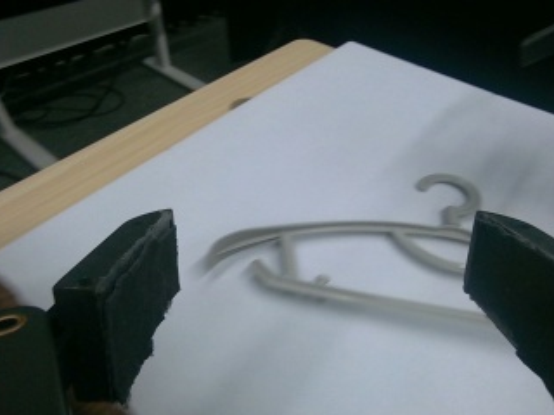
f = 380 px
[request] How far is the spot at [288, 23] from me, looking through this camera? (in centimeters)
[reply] 138.8 centimeters
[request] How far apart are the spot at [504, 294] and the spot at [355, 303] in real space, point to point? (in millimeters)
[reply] 223 millimeters
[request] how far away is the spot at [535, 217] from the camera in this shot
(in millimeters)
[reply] 372 millimeters
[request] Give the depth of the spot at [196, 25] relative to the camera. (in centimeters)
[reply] 230.1 centimeters
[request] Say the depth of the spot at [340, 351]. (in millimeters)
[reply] 273 millimeters
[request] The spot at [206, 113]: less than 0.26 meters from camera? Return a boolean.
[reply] false
